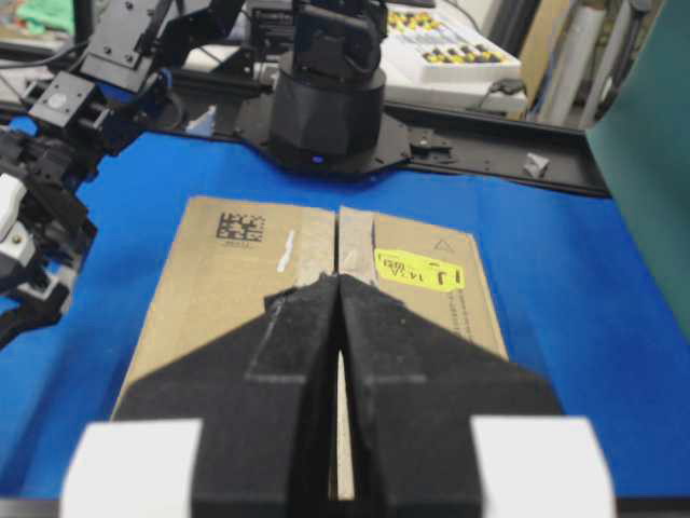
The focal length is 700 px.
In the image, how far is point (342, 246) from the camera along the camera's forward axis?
0.461 metres

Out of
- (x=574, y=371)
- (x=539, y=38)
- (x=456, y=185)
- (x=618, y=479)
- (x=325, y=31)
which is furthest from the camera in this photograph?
(x=539, y=38)

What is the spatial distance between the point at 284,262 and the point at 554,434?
366 mm

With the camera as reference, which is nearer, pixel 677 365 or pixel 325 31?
pixel 677 365

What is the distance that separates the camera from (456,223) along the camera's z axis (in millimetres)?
725

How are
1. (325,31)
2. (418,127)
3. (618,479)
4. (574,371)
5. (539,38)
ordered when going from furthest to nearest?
(539,38) > (418,127) > (325,31) > (574,371) > (618,479)

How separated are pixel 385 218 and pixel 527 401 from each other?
1.359 ft

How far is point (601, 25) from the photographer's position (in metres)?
2.878

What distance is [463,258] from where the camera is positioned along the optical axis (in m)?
0.485

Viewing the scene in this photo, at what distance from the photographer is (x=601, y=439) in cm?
50.6

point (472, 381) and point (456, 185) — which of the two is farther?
point (456, 185)

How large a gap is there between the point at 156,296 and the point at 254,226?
0.096 m

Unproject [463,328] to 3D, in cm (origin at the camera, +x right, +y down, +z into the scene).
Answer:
(7.3, 3.6, 42.0)

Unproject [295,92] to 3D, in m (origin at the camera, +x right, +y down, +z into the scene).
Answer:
(-0.046, -0.182, 0.724)

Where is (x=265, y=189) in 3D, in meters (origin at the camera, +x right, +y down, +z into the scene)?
(-0.077, -0.082, 0.723)

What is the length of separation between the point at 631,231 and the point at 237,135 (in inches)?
17.55

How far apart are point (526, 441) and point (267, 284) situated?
34.9cm

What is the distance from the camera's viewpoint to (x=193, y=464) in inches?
3.13

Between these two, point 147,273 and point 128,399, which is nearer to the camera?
point 128,399

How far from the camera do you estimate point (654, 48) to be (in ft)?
2.548

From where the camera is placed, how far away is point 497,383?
0.096 m

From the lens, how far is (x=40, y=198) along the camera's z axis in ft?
1.294
